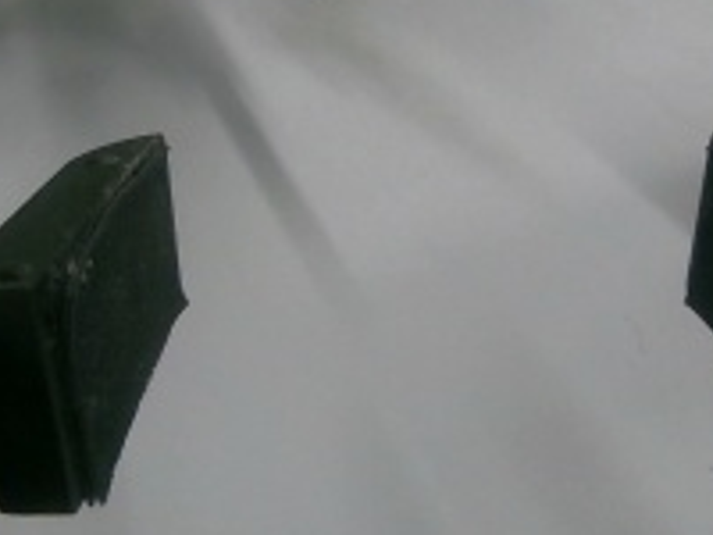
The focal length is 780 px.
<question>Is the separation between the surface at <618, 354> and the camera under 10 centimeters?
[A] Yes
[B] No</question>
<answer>B</answer>
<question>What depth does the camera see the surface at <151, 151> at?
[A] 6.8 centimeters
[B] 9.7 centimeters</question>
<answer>B</answer>
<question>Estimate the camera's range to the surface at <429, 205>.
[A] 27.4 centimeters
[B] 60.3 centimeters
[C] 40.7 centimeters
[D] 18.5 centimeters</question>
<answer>A</answer>
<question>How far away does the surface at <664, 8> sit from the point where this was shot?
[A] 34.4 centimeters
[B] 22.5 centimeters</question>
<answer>A</answer>
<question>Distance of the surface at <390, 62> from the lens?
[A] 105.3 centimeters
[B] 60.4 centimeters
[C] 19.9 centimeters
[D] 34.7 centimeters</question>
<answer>D</answer>
